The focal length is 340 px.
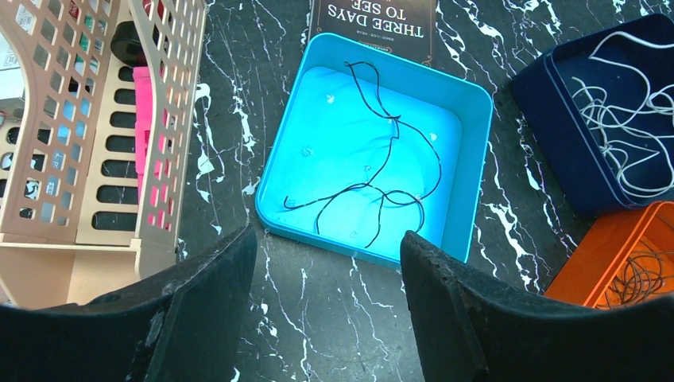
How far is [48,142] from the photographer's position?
0.819 feet

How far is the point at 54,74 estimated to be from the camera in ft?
0.829

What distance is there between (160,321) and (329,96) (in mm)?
319

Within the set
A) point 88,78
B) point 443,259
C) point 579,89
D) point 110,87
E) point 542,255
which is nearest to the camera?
point 443,259

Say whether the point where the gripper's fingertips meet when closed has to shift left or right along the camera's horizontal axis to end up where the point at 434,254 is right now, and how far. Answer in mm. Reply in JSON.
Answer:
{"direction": "right", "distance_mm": 35}

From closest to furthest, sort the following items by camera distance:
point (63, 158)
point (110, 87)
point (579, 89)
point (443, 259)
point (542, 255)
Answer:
point (443, 259), point (63, 158), point (110, 87), point (542, 255), point (579, 89)

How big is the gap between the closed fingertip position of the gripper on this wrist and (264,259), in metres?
0.182

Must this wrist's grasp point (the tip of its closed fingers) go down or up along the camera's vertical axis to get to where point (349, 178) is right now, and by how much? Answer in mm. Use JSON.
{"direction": "up", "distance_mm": 33}

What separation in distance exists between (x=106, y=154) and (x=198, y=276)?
282mm

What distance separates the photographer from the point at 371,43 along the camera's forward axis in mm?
372

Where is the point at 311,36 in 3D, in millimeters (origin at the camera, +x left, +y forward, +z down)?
(21, 357, -165)

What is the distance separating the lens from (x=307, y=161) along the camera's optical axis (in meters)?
0.340

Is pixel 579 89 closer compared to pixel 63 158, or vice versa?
pixel 63 158

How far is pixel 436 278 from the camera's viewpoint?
0.321 ft

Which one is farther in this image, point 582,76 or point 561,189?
point 582,76

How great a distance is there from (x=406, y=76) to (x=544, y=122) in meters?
0.168

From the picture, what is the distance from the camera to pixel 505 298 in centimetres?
7.4

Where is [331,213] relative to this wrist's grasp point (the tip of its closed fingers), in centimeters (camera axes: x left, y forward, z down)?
(-0.3, 18.3, 0.1)

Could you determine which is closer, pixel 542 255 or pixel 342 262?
pixel 342 262

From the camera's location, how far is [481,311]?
0.070 metres

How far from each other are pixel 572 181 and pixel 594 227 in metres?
0.059

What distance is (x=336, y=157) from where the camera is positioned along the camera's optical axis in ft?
1.135

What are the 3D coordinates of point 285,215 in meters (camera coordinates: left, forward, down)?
(0.042, 0.324, 0.020)

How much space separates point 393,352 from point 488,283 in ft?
0.859

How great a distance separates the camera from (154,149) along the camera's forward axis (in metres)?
0.241

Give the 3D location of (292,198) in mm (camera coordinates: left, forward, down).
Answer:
(37, 329, 4)

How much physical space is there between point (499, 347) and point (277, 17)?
390 mm
